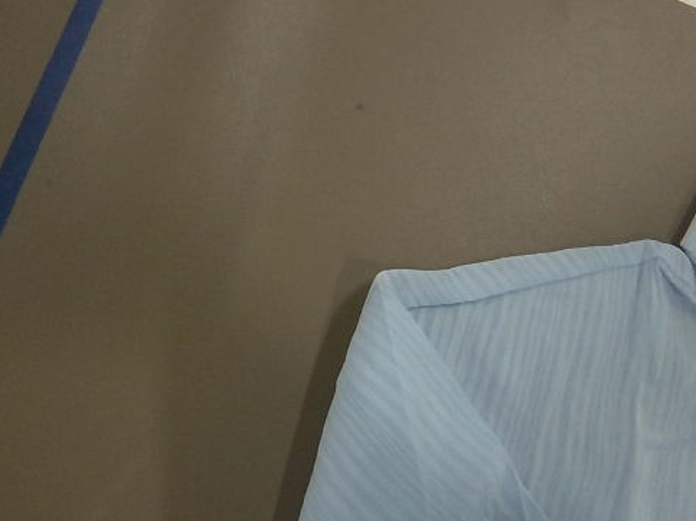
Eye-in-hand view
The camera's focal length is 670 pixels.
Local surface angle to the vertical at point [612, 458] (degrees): 89°
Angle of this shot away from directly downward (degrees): 20°
